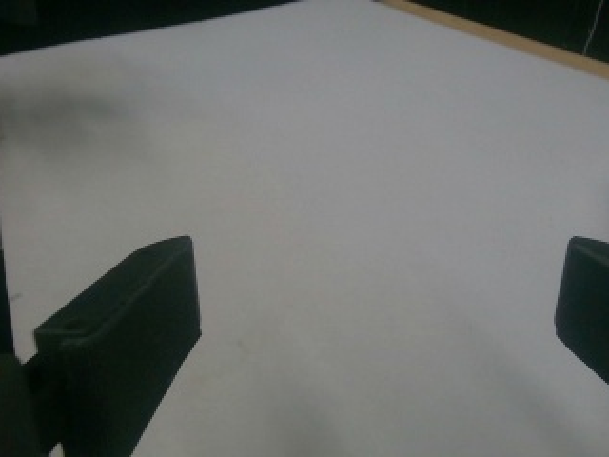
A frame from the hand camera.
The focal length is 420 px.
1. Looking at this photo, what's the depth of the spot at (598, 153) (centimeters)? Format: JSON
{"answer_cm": 29.0}
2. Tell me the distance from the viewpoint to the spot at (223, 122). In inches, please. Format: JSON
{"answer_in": 13.9}
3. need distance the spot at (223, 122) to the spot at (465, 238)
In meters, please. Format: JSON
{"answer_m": 0.221}
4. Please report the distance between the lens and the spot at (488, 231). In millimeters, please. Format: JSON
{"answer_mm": 237}
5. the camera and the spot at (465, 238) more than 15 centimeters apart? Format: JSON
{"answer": true}
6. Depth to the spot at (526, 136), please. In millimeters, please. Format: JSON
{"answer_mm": 314}
